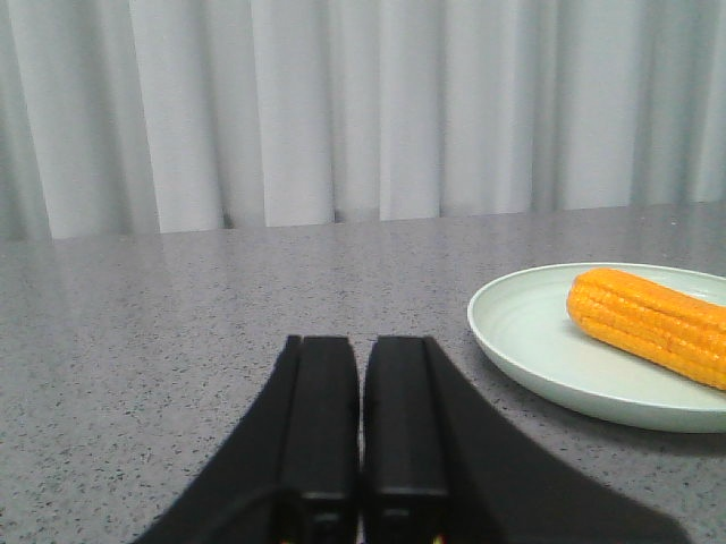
between the plate located at [533, 341] and the spot at [212, 71] which is further from camera
Answer in a sentence.

The spot at [212, 71] is more distant.

